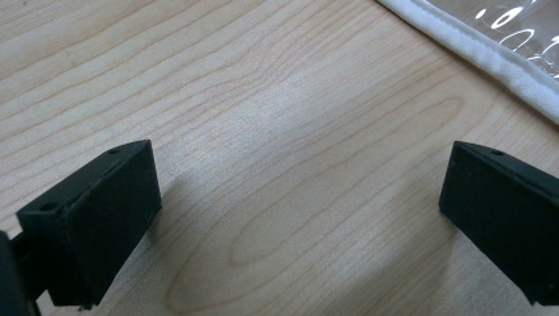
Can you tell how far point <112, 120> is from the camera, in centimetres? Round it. 11
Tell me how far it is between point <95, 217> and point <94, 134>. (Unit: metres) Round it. 0.06
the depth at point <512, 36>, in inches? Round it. 5
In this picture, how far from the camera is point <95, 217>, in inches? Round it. 2
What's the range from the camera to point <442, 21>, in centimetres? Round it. 12
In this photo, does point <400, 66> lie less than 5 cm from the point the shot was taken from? no
